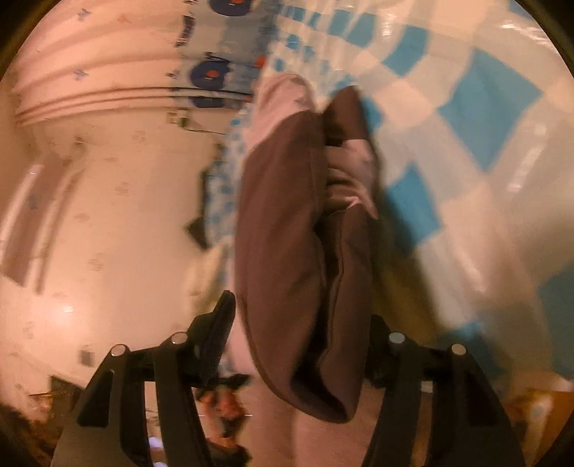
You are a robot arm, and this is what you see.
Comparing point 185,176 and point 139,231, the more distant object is point 185,176.
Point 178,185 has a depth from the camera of 128.0 centimetres.
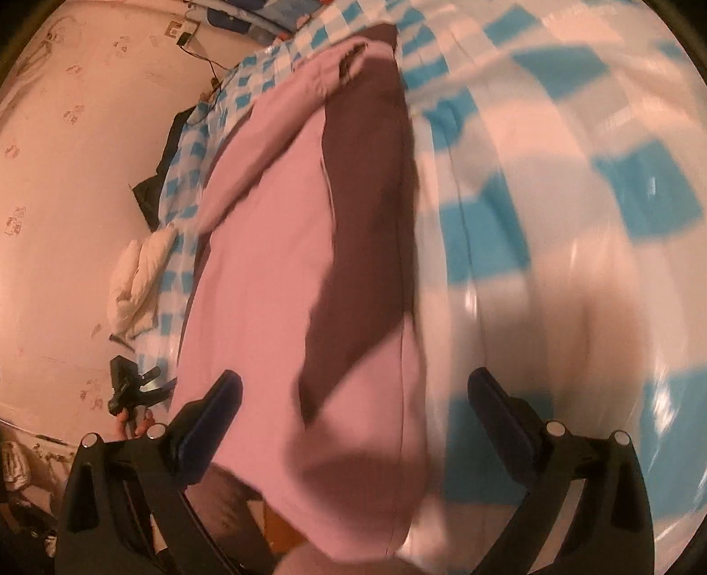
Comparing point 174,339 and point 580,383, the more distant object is point 174,339.
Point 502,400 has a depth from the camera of 7.9 centimetres.
